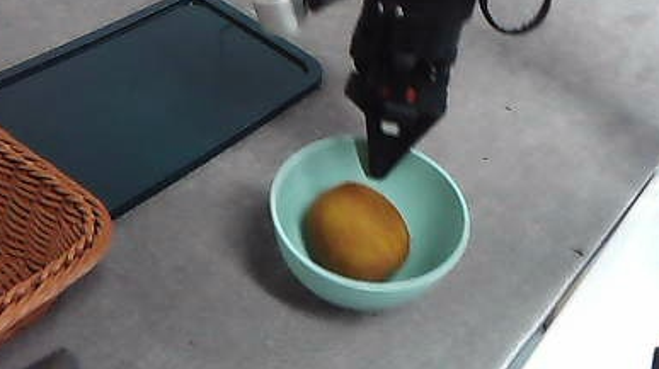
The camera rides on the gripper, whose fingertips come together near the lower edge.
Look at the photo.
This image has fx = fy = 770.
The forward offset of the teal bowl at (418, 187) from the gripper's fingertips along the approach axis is 37.0 cm.
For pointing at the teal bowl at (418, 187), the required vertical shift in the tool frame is down.
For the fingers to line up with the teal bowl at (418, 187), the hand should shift 3.1 cm to the right.
